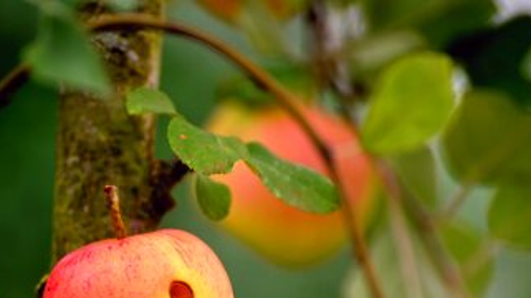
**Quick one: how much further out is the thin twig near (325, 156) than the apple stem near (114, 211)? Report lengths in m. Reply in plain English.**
About 0.179 m further away.

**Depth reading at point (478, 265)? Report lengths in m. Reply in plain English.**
I'd say 1.063 m.

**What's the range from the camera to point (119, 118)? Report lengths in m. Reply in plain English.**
That's 0.751 m.

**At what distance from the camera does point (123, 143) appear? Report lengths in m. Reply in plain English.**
Its depth is about 0.746 m.

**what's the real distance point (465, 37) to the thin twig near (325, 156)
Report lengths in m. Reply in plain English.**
Just about 0.244 m.

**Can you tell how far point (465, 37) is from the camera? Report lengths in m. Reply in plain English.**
Maybe 1.063 m.

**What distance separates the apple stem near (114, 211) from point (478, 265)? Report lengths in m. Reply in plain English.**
I'd say 0.435 m.

